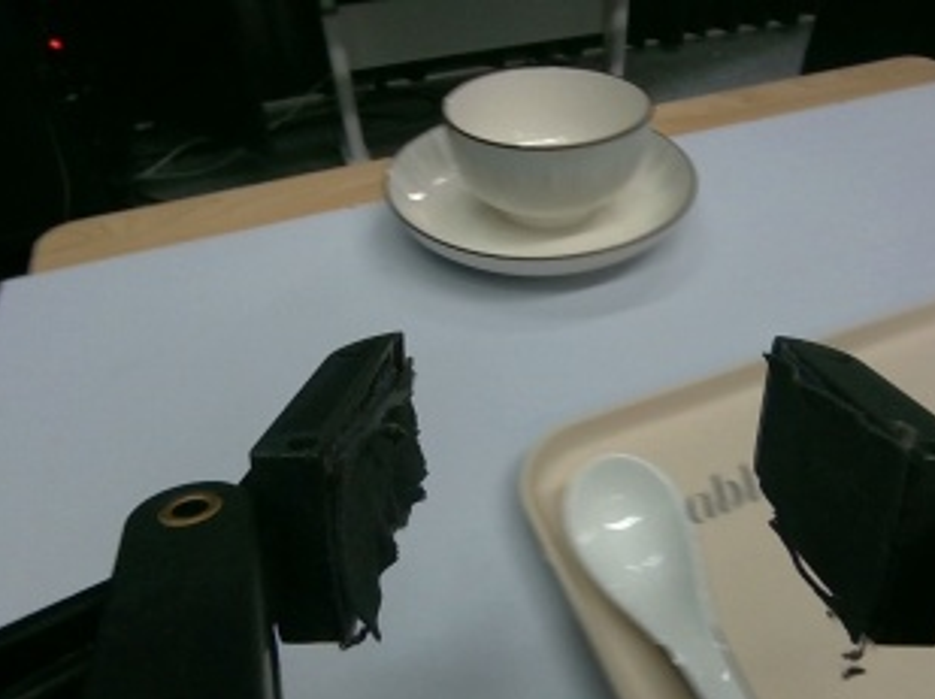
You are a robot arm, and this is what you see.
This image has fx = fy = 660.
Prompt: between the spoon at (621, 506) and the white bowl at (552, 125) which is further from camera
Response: It would be the white bowl.

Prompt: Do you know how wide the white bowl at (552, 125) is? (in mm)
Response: That'd be about 101mm.

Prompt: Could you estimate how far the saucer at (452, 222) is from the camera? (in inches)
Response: Looks like 15.2in.

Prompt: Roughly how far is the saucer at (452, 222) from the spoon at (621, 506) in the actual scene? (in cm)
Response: Estimated: 20.8cm.

